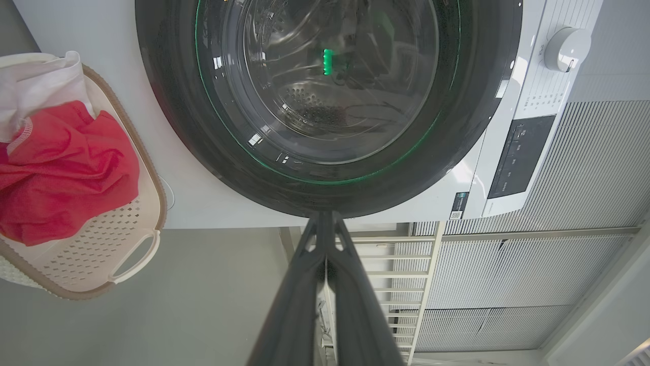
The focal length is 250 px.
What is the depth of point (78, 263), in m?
0.362
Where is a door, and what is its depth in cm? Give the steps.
Pixel: (478, 101)
Endpoints: (162, 109), (496, 109)
Size in pixels = 496 - 162 = 334 px
Actual size ~ 47.9 cm
Distance = focal length * actual size / size in pixels = 250 * 47.9 / 334 = 35.9 cm
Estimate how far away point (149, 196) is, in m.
0.454
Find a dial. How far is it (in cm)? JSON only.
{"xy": [565, 48], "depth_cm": 32.8}
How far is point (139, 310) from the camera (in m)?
0.565
